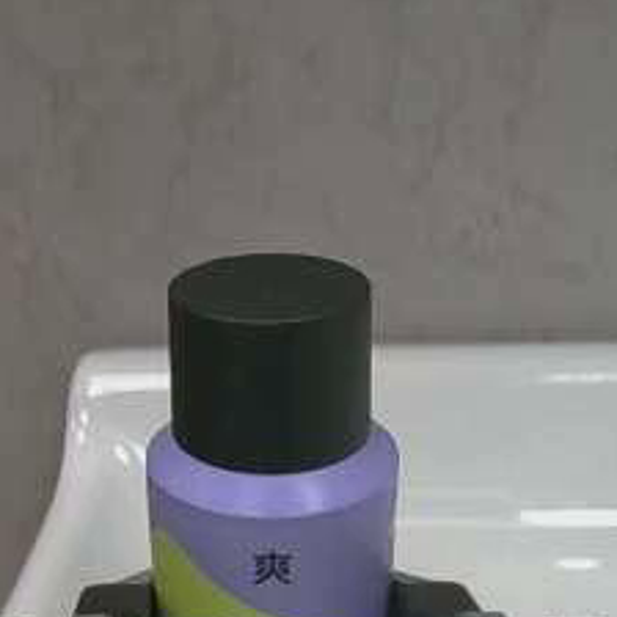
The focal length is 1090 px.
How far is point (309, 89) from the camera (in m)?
0.362
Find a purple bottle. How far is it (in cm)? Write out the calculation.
Pixel: (271, 469)
Opposite edges: (150, 476), (395, 476)
Span in the image = 395 - 150 = 245 px
Actual span ~ 4.4 cm
Distance = focal length * actual span / span in the image = 1090 * 4.4 / 245 = 19.6 cm
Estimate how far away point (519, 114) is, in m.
0.359
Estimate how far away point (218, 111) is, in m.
0.368
